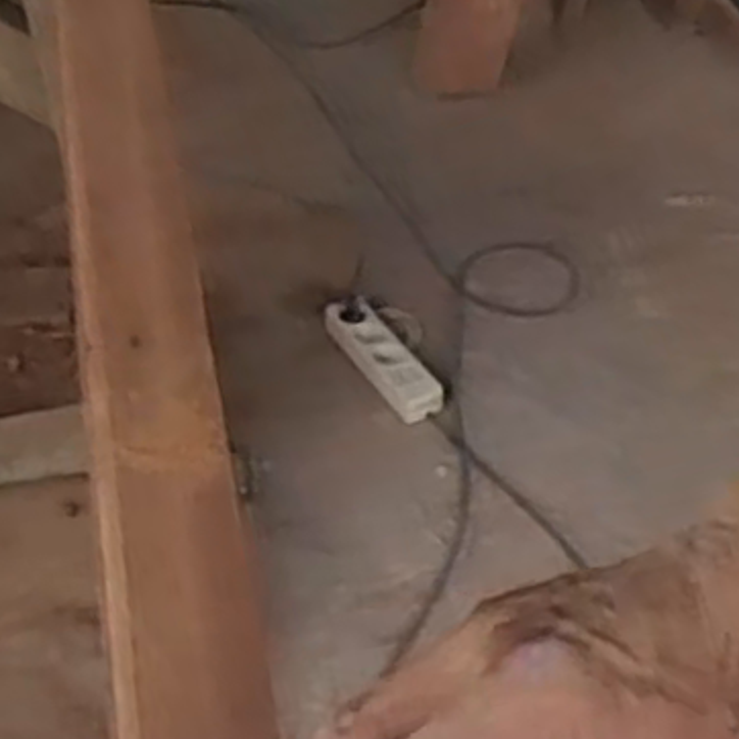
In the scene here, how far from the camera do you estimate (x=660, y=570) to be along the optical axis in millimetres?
372

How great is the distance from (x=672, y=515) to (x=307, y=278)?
0.589m

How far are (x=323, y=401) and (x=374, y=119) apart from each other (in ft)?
1.841

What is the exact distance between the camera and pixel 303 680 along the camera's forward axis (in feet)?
4.759

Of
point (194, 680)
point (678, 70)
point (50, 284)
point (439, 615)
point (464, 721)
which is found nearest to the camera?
point (464, 721)

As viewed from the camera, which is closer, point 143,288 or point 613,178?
point 143,288

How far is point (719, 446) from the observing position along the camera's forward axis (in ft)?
5.279

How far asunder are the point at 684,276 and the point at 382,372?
0.465 m

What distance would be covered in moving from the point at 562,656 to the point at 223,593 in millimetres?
166

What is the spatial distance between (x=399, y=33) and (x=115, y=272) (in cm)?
169.0

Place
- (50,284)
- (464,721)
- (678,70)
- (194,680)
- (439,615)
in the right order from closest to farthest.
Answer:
(464,721), (194,680), (439,615), (50,284), (678,70)

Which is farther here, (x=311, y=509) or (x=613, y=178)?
(x=613, y=178)

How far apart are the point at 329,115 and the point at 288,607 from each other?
2.725 ft

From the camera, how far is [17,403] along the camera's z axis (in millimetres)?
1674

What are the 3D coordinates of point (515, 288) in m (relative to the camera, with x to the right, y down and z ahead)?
(0.198, -0.110, 1.790)

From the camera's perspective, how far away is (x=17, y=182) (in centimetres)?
200.1

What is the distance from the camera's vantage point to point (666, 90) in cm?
205.7

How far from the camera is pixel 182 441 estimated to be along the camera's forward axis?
1.667 feet

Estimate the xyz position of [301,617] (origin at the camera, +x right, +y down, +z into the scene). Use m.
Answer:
(-0.077, 0.280, 1.509)

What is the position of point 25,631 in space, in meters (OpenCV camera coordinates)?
(-0.372, 0.283, 1.440)

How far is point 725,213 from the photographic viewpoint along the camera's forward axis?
6.222 ft

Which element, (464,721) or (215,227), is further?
(215,227)

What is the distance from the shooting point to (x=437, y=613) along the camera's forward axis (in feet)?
4.826
